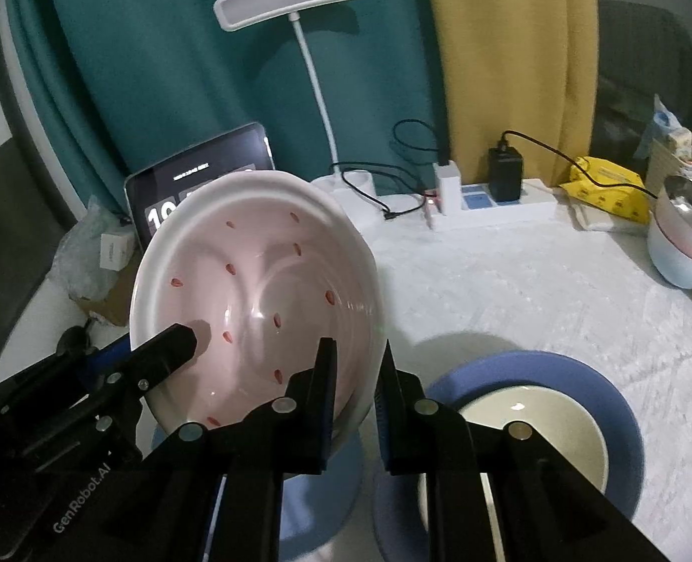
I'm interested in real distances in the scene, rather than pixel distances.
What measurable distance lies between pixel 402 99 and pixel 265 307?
1.155 ft

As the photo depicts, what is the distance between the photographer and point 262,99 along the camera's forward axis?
1.205ft

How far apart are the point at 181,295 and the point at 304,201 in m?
0.083

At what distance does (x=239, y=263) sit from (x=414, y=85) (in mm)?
356

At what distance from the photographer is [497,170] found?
331 mm

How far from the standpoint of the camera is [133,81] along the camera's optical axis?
1.066 ft

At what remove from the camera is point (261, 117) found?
39.2 cm

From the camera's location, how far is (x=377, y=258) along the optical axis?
0.382 metres

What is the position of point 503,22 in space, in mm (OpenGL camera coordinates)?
(176, 287, -215)

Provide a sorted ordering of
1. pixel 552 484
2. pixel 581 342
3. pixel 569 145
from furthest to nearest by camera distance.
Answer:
pixel 569 145 → pixel 581 342 → pixel 552 484

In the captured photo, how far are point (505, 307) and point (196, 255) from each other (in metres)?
0.282

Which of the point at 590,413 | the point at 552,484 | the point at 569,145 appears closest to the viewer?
the point at 552,484

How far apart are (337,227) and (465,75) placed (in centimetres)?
32.3

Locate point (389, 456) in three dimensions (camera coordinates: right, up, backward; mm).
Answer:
(11, -44, -68)

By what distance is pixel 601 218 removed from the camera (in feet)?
0.992

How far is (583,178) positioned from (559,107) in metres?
0.100

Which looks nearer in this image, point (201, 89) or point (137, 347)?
point (137, 347)

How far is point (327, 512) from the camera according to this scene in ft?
0.589

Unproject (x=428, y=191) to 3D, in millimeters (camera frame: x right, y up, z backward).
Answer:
(120, 129, -420)

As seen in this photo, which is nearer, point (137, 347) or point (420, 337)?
point (137, 347)

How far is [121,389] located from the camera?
0.086 m

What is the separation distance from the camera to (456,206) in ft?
1.185

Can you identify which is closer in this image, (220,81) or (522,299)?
(522,299)
